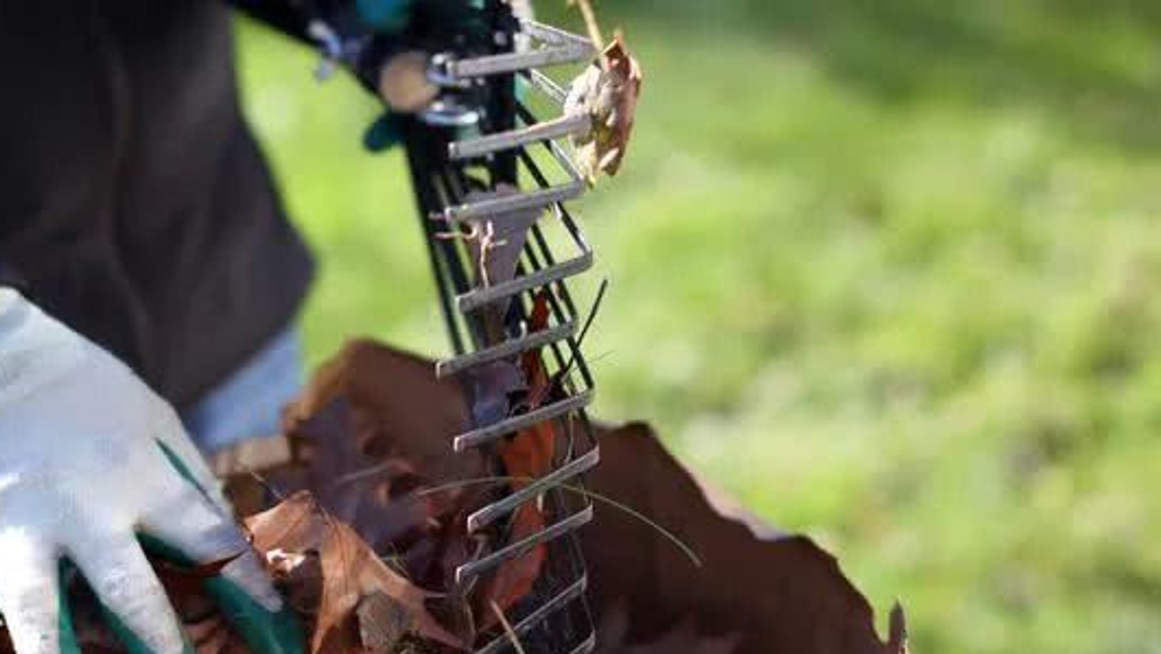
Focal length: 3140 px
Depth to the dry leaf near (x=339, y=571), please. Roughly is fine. Roughly 4 feet.
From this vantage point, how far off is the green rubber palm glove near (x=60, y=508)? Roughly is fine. Maybe 4 feet.
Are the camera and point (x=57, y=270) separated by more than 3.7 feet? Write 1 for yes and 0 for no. 1
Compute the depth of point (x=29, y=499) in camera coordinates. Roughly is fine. Roughly 4 feet from the viewpoint.
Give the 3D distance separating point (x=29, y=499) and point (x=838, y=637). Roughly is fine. About 1 foot.
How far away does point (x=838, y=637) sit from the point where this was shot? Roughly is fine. Somewhere near 4 feet.
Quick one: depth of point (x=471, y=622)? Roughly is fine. I'd estimate 4 feet.
